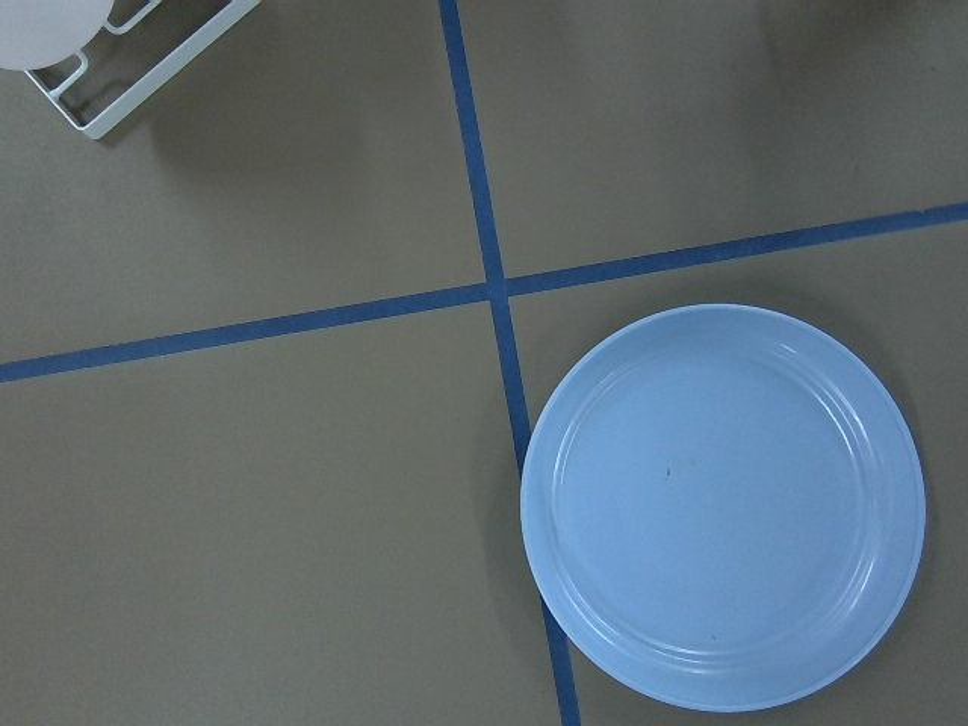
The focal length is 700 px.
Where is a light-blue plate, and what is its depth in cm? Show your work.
Position in the image: (723, 507)
Edge pixels: (521, 508), (926, 508)
Size in the image = 926 − 521 = 405 px
True size ≈ 21.2 cm
Depth = focal length × true size / size in the image = 700 × 21.2 / 405 = 36.6 cm
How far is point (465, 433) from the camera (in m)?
0.38
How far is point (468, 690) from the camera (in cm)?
37.7
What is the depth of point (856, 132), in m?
0.39
